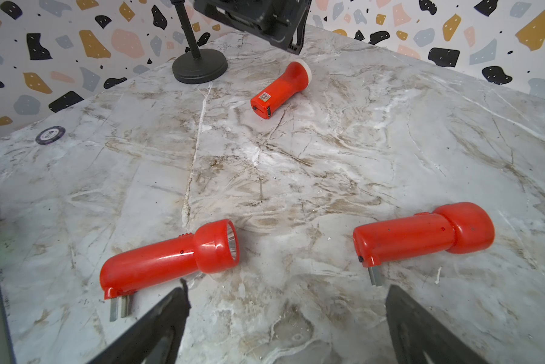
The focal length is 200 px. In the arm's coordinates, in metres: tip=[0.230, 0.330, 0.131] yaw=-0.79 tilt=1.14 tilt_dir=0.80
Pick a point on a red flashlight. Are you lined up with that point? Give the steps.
Red flashlight: at (294, 81)
Spot straight below the gripper: (292, 326)
Error right in the picture ≈ 0.007 m
Error up in the picture ≈ 0.325 m
Picture right, in the arm's axes = (cos(yaw), sin(yaw)) = (cos(-0.79), sin(-0.79)) = (0.704, -0.710)
Picture up, in the arm's axes = (-sin(yaw), cos(yaw)) = (0.710, 0.704)
Move = error right × picture right + error up × picture up = 0.007 × (0.704, -0.710) + 0.325 × (0.710, 0.704) = (0.236, 0.224) m
New position = tip + move = (0.230, 0.330) + (0.236, 0.224) = (0.466, 0.554) m
Length of the move = √(0.236² + 0.224²) = 0.325 m
Lined up (within 0.02 m)? 0.325 ≥ 0.02, so no
